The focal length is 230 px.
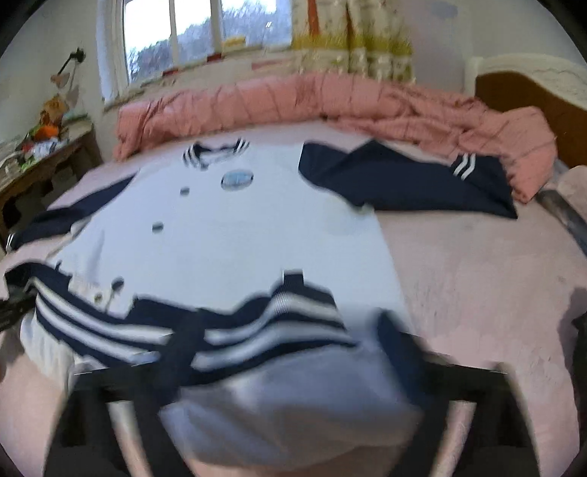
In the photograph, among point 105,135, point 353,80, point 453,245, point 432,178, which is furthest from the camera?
point 105,135

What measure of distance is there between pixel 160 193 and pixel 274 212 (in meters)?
0.254

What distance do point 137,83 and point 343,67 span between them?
1192mm

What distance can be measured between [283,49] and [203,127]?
0.580m

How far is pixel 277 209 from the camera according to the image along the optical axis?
12.44 inches

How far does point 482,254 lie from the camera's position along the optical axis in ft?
0.701

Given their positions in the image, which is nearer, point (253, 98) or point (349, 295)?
point (349, 295)

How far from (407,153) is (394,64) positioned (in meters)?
0.716

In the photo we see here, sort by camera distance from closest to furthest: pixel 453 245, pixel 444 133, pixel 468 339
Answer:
pixel 468 339
pixel 453 245
pixel 444 133

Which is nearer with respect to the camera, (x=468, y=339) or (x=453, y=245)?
(x=468, y=339)

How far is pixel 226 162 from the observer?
0.475 metres

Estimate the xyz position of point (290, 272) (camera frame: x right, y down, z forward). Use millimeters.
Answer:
(-2, 32, 219)

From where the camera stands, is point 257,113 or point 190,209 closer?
point 190,209

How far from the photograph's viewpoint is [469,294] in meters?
0.175

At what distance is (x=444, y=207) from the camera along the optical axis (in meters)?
0.289

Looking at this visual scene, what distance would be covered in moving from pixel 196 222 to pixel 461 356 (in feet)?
1.111

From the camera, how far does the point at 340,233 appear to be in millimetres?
263

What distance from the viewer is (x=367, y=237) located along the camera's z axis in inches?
9.80

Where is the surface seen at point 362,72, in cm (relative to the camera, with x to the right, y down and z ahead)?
(29.8, -72.4, 79.5)

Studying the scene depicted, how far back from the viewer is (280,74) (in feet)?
3.067

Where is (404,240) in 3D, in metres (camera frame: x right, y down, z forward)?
(0.127, 0.001, 0.246)

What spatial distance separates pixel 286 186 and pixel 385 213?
0.532ft

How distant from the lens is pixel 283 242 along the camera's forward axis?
0.852 feet
